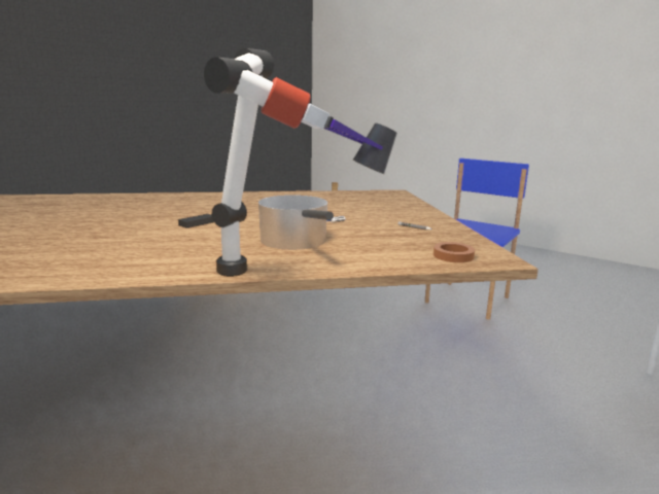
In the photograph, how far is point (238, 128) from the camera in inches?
40.24

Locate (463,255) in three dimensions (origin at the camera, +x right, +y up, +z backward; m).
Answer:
(0.350, -0.023, -1.258)

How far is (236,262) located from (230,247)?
0.127 feet

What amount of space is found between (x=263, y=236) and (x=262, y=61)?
536 mm

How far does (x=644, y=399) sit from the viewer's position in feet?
6.752

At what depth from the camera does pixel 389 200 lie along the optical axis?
2.008 meters

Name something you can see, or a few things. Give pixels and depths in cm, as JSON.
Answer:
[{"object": "box", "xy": [196, 220], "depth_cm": 154.8}, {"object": "pot", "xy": [293, 223], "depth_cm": 131.7}, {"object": "cup", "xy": [376, 153], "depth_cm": 87.2}]

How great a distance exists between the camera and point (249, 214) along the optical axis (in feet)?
5.655

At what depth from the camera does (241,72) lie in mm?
797

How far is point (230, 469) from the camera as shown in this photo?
1632 millimetres

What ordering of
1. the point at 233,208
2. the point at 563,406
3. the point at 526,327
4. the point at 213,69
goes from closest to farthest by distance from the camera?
the point at 213,69
the point at 233,208
the point at 563,406
the point at 526,327

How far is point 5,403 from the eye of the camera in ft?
6.397

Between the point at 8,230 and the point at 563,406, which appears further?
the point at 563,406

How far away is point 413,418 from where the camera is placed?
1.911 meters

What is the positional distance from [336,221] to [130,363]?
130.2cm

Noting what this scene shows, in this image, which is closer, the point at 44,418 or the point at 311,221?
the point at 311,221

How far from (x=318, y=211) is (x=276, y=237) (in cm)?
18.7

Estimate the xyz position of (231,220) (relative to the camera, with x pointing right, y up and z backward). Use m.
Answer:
(-0.223, 0.059, -1.094)
